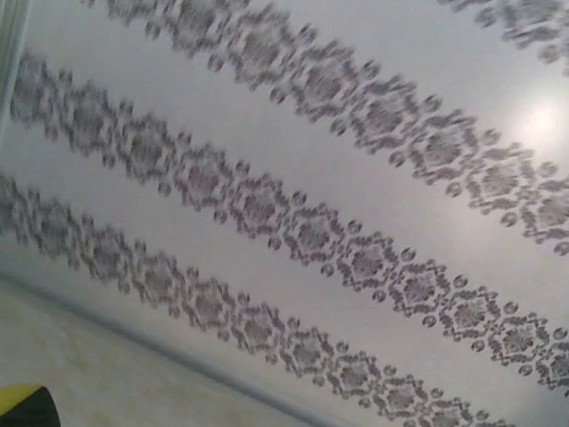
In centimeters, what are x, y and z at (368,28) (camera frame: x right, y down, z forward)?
(6.9, -15.2, 42.4)

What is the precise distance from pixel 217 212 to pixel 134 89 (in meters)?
0.135

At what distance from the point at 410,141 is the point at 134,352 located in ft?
1.172

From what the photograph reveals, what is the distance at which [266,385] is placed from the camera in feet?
1.907

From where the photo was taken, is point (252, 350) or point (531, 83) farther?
point (252, 350)

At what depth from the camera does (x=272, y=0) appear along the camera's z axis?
1.400ft

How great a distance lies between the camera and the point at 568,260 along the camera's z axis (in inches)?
18.86

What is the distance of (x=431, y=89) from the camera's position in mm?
436

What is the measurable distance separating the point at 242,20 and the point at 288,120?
9.2 cm

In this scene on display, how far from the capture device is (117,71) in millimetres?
471

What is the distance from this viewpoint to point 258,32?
43.9 centimetres

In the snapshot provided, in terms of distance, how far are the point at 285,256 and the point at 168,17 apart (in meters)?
0.243

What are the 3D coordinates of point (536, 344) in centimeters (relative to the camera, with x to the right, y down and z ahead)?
(26.1, 13.6, 51.8)

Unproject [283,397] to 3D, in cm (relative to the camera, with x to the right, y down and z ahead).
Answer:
(-0.1, 20.9, 58.1)

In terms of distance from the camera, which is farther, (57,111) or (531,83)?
(57,111)

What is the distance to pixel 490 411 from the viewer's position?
558 millimetres

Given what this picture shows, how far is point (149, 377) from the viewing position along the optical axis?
534 millimetres

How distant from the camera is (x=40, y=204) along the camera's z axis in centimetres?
53.6

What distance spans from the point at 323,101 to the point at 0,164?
328mm

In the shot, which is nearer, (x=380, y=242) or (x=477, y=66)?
(x=477, y=66)

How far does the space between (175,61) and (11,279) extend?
303mm
